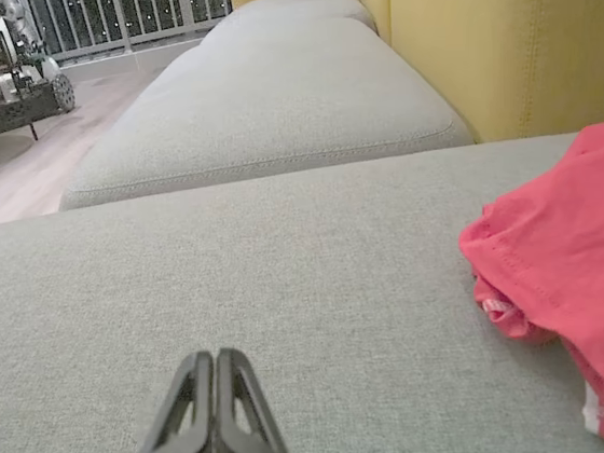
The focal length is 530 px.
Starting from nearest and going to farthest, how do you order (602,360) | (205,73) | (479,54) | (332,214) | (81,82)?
(602,360), (332,214), (479,54), (205,73), (81,82)

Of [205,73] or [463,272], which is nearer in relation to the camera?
[463,272]

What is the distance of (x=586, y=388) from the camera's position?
226 mm

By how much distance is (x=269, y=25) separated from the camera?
1.666m

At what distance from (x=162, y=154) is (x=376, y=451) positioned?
57.9cm

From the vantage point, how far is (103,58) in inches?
159.40

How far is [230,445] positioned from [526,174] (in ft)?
1.245

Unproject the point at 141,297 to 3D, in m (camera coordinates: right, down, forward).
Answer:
(-0.098, 0.042, 0.316)

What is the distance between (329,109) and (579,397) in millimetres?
570

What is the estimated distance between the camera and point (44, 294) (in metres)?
0.335

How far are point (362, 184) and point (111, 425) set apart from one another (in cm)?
27.2

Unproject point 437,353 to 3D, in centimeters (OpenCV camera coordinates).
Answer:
(6.1, 5.8, 24.9)

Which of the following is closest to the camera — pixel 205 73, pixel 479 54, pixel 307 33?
pixel 479 54

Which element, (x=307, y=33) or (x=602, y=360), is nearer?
(x=602, y=360)

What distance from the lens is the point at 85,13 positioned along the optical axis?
3.980 m

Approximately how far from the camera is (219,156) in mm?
689

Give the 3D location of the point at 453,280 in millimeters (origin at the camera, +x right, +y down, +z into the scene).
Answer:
(78, 30, 295)

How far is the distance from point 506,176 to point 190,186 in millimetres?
389

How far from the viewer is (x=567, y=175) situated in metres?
0.277

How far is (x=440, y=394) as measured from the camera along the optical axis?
229mm

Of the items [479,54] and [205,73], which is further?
[205,73]

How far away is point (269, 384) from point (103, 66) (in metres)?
4.183

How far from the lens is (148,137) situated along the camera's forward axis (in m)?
0.757
